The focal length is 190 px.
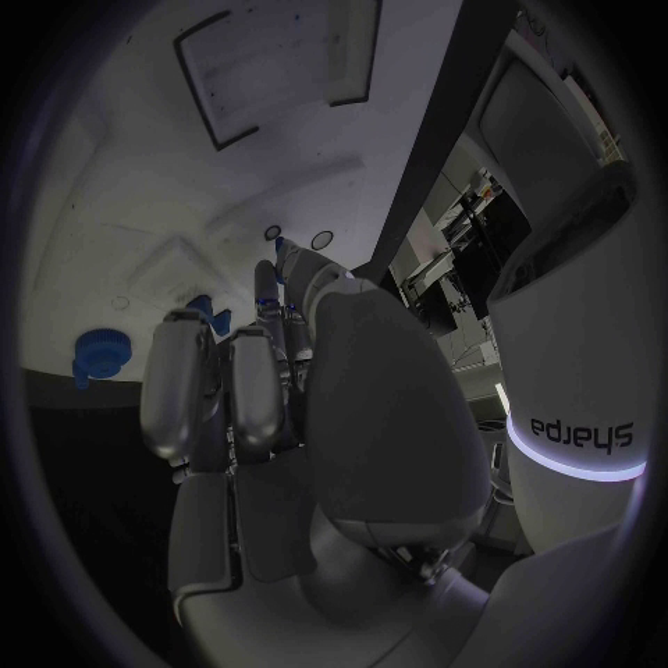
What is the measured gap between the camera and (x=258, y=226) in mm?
114

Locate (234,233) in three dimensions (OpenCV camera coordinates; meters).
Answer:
(-0.062, -0.053, 0.108)

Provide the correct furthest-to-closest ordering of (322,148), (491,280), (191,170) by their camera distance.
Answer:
1. (491,280)
2. (322,148)
3. (191,170)

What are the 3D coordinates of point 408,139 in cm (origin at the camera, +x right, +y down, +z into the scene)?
(6.0, -11.8, 10.6)

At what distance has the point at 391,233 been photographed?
0.228 meters

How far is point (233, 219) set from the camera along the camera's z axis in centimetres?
9.9

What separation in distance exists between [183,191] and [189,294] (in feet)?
0.249

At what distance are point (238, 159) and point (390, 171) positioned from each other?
0.388 feet

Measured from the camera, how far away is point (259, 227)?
116mm

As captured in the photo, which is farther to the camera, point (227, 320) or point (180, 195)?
point (227, 320)

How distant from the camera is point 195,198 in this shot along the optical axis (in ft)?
0.249

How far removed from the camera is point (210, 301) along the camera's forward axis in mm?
144

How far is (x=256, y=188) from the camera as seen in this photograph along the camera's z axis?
0.308ft

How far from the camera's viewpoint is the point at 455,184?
2.110ft

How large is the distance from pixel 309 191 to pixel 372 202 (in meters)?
0.073

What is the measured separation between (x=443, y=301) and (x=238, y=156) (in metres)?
1.484

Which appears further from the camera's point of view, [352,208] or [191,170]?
[352,208]

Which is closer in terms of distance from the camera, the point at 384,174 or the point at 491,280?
the point at 384,174

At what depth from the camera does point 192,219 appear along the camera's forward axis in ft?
0.277

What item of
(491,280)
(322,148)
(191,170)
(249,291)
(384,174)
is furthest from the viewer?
(491,280)

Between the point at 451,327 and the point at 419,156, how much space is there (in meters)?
1.421

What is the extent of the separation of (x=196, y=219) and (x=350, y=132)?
99 millimetres

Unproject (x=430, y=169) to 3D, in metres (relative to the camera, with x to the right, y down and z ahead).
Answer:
(0.103, -0.133, 0.146)
